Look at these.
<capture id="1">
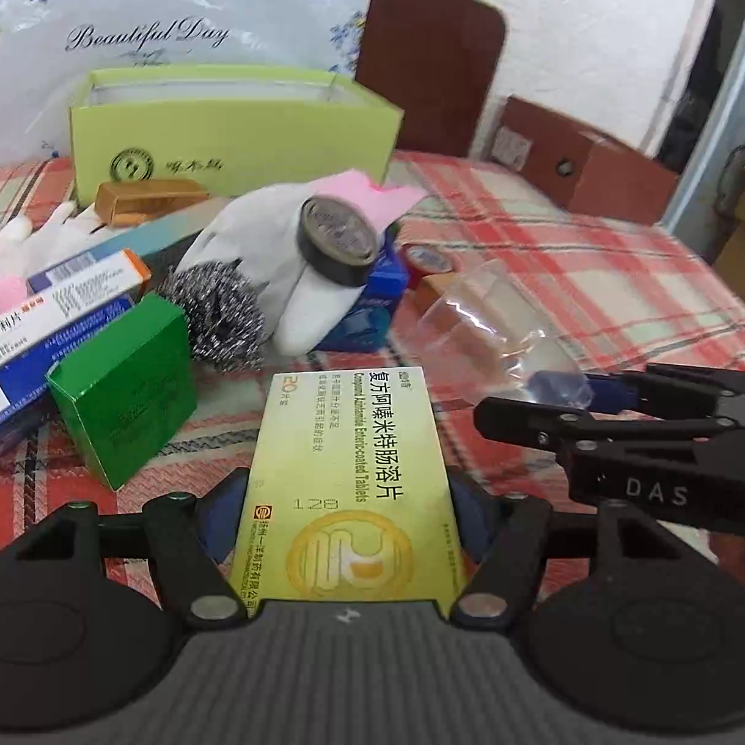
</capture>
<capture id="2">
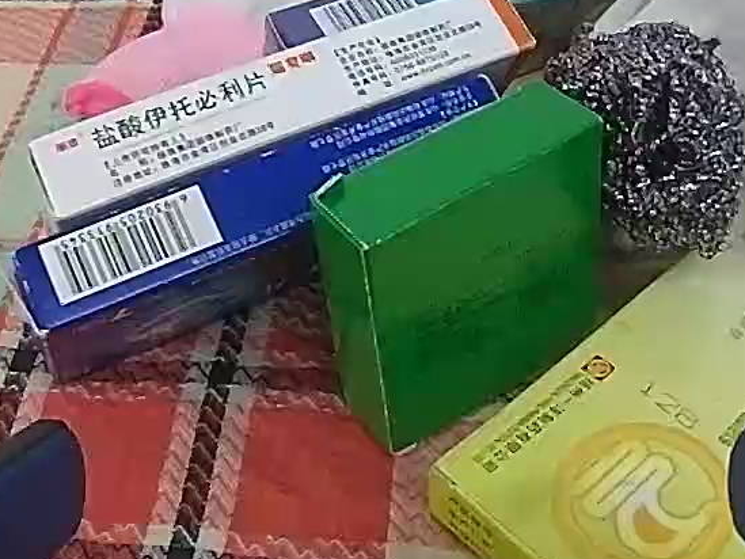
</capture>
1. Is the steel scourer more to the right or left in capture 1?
left
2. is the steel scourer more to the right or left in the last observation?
right
